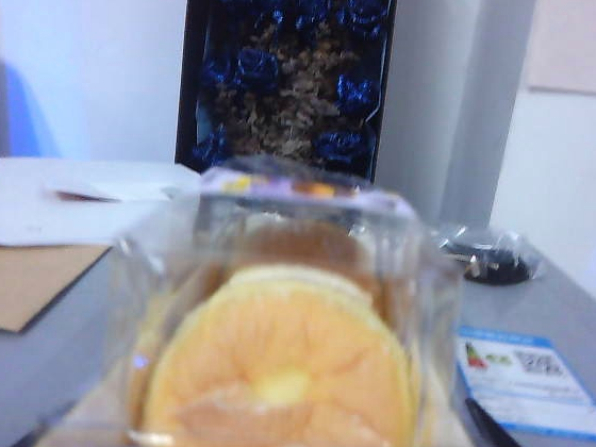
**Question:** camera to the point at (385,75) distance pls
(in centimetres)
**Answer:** Roughly 51.4 centimetres

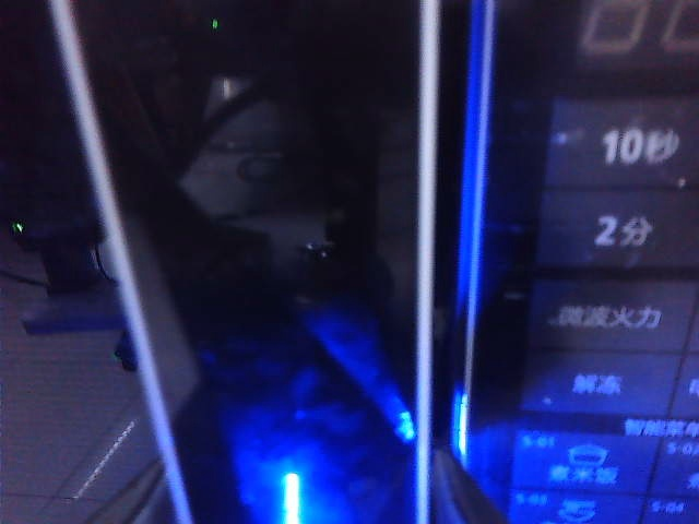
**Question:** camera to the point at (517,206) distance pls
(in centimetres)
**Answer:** Roughly 8.5 centimetres

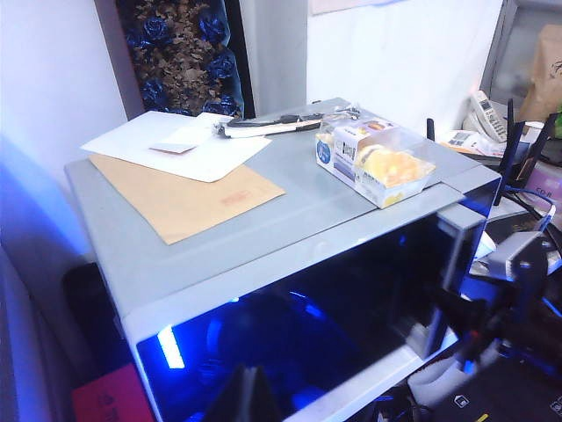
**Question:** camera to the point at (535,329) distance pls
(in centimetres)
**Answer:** Roughly 38.8 centimetres

